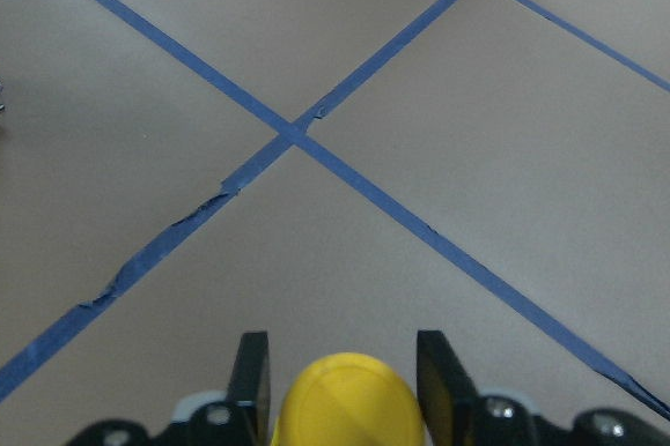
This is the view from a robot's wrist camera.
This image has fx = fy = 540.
### Tool frame: the yellow button's up/down offset from the tool axis in mm? Roughly is fine.
Down by 2 millimeters.

### Where along the depth axis is the yellow button, counting from the camera in mm? Roughly is fine.
143 millimeters.

